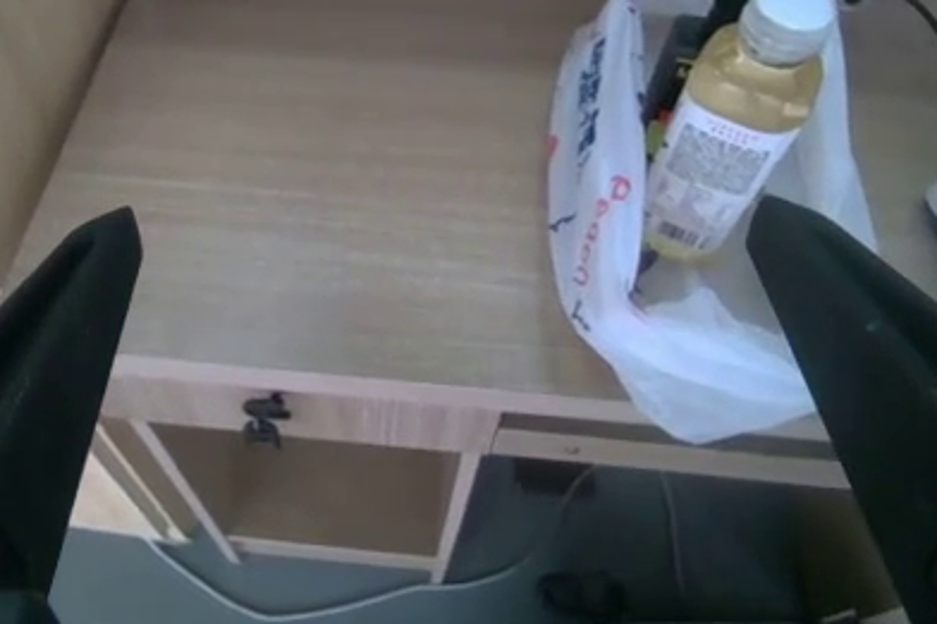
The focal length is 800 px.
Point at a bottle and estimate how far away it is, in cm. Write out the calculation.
Location: (758, 72)
Opposite edges: (684, 90), (788, 149)
Apparent size = √((788 − 684)² + (149 − 90)²) = 120 px
Actual size ≈ 6.0 cm
Distance from the camera = focal length × actual size ÷ apparent size = 800 × 6.0 ÷ 120 = 40.0 cm
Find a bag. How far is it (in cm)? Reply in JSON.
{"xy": [680, 328], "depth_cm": 37.5}
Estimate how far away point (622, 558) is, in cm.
108.5
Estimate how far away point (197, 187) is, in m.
0.535
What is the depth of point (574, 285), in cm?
43.4
